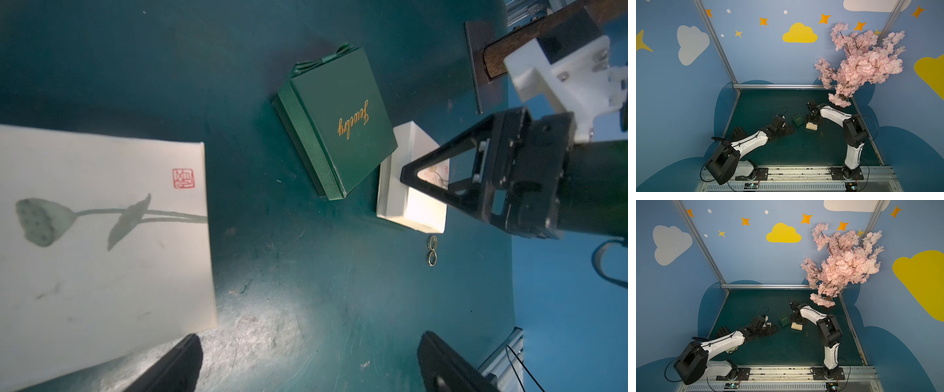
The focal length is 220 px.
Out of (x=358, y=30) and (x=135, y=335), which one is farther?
(x=358, y=30)

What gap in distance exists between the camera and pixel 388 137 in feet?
0.631

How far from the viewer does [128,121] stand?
0.392ft

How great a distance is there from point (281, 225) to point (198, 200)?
73 millimetres

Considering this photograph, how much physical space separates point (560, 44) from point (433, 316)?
0.931ft

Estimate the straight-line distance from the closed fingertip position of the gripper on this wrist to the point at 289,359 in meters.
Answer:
0.101

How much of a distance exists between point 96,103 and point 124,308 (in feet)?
0.318

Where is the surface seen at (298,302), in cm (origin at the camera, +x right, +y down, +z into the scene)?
(-1.0, 7.2, 17.9)

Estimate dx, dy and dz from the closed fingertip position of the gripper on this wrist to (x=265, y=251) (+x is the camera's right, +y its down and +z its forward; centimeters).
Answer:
(-3.3, -2.0, 6.8)

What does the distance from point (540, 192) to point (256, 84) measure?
19.3 centimetres

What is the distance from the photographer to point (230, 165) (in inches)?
5.87

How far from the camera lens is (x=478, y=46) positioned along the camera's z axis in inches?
15.10

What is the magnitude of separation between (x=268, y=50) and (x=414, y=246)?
0.817ft

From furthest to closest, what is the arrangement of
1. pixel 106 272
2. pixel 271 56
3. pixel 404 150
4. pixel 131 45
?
pixel 404 150
pixel 271 56
pixel 131 45
pixel 106 272

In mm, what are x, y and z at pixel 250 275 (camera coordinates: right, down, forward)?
(-43, 45, 157)

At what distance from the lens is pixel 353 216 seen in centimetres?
21.4

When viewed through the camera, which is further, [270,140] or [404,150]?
[404,150]

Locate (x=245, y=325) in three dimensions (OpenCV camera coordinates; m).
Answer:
(-0.045, 0.077, 0.154)

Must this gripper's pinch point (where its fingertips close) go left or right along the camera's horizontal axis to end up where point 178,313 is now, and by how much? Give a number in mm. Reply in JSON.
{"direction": "left", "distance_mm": 61}

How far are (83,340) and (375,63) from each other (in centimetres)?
29.1

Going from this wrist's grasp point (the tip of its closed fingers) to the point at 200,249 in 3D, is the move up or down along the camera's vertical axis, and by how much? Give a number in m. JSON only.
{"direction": "up", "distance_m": 0.032}

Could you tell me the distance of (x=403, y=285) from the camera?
25.8cm

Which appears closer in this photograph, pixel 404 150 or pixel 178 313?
pixel 178 313

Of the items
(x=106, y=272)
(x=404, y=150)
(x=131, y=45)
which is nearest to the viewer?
(x=106, y=272)

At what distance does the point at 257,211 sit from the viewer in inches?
6.30

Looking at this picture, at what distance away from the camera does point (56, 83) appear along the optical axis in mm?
105

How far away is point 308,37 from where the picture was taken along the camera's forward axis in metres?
0.187
